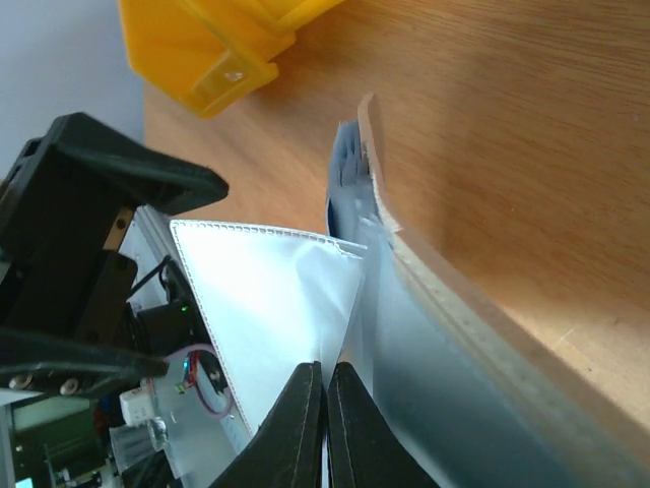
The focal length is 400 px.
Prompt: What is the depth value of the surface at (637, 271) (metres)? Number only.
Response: 0.129

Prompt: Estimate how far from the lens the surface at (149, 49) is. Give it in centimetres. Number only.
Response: 29.2

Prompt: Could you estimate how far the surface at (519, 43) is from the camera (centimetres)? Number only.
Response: 14.6

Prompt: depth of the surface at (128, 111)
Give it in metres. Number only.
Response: 0.620

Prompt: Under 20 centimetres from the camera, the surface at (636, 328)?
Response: Yes

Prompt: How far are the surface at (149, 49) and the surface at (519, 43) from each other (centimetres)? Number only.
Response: 25.7

